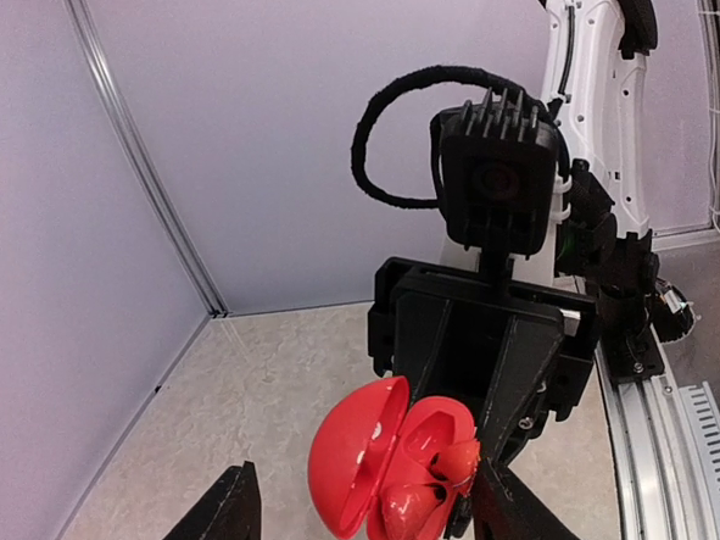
How much distance lies between point [277, 195] and point [211, 154], point to point, in inches? Number only. 5.9
What's the camera's distance to point [128, 157], in inches? Number only. 29.6
Depth reading at point [211, 154], in inches? Number only. 29.4
Quick one: depth of point [331, 433], in inches? Number only. 4.1
How much farther from the camera is point [31, 270] than point [615, 55], in inches? Number only. 8.4
Does point [600, 15] or point [277, 195] sit farther from the camera? point [277, 195]
How far does point [615, 55] sit from point [128, 157], in inches? Number only. 32.4
